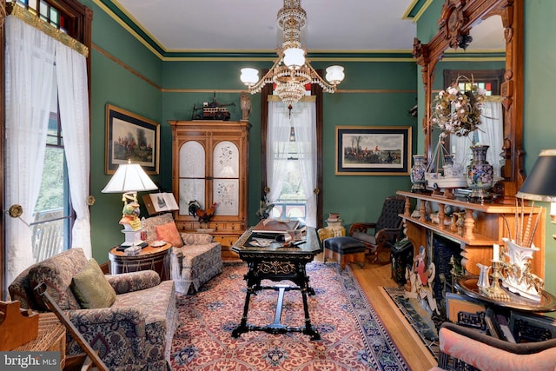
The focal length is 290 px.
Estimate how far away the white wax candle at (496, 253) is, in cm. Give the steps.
Edge pixels: (496, 243), (496, 262)
Actual size ≈ 12.8 cm
Size in pixels = 262 - 243 = 19 px
Distance from the camera = focal length · actual size / size in pixels = 290 · 12.8 / 19 = 195.4 cm
